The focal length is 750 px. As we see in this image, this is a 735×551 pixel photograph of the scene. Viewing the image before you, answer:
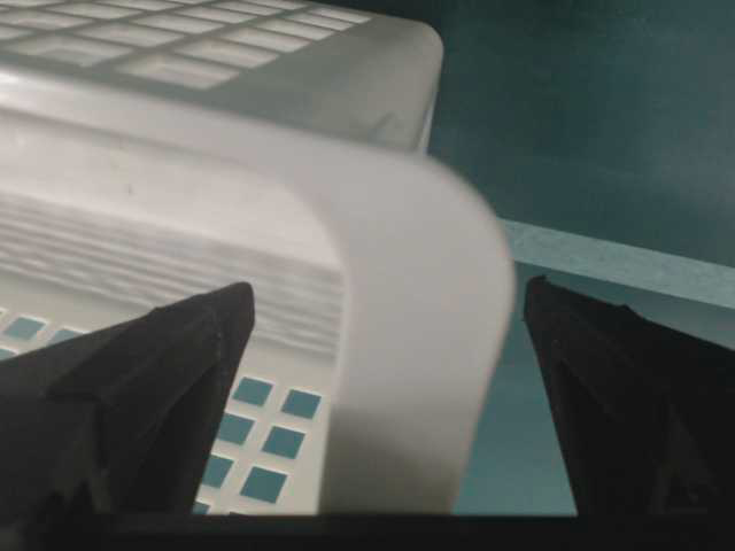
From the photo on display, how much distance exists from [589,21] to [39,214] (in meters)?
0.169

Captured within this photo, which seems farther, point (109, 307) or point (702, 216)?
point (109, 307)

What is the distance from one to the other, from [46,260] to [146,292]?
1.38 inches

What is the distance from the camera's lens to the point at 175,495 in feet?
0.404

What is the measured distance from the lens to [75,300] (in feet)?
0.801

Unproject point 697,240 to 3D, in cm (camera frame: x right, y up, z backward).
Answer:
(8.3, 1.1, -18.5)

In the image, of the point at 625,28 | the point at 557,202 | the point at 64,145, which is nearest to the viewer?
the point at 625,28

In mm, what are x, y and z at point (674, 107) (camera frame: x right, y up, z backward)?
(72, 41, -172)

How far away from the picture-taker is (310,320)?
0.228 meters

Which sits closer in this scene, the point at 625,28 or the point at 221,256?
the point at 625,28

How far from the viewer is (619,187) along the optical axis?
7.24 inches

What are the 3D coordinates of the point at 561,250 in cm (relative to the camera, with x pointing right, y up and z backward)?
(5.2, 0.9, -19.6)

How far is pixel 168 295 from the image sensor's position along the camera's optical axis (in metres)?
0.237

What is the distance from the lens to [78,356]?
3.82 inches

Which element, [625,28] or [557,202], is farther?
[557,202]

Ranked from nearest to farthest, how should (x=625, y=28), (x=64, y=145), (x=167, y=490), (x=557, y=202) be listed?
(x=167, y=490) < (x=625, y=28) < (x=557, y=202) < (x=64, y=145)

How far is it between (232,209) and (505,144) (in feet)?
0.263

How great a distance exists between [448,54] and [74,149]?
0.371 ft

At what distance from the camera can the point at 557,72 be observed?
0.174 metres

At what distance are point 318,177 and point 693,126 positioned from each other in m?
0.127

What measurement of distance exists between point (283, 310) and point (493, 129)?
0.085 meters

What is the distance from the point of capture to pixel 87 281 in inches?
9.55

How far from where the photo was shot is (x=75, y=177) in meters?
0.223
